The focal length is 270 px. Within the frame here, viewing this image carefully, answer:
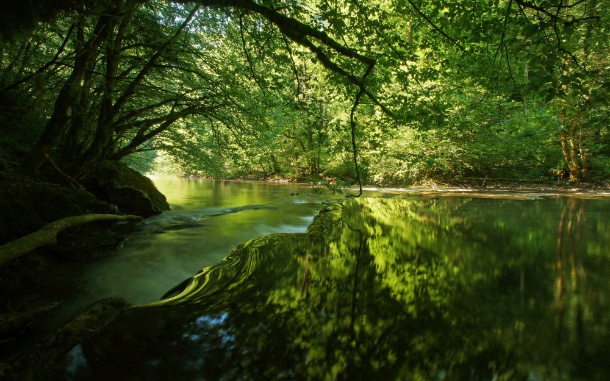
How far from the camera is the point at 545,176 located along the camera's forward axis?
1738cm

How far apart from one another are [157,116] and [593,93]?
976 centimetres

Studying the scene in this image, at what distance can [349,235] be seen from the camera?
568 centimetres

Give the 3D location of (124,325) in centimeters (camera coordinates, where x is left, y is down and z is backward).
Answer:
(154, 116, -230)

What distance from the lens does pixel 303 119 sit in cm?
545

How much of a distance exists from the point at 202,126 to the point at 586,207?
42.9ft

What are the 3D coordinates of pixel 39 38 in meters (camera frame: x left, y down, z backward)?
(3.02, -1.74, -3.07)

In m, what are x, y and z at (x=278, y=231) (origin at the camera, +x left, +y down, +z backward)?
(0.61, 0.95, -6.18)

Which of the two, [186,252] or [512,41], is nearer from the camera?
[512,41]

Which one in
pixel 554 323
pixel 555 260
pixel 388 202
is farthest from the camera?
pixel 388 202

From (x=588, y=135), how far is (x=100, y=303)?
21.5 metres

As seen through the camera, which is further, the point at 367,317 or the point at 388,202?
the point at 388,202

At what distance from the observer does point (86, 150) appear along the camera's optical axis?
623 cm

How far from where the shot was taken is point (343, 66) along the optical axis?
4.89 m

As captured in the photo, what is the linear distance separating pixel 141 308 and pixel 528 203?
12631mm

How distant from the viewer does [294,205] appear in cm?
1070

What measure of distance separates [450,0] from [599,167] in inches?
733

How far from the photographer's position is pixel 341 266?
12.5 ft

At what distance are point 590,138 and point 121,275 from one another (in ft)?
70.4

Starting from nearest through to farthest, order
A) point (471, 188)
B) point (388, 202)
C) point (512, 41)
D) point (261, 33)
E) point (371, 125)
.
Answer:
point (512, 41) → point (261, 33) → point (371, 125) → point (388, 202) → point (471, 188)

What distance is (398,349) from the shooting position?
80.3 inches

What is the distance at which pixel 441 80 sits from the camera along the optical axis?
241 inches
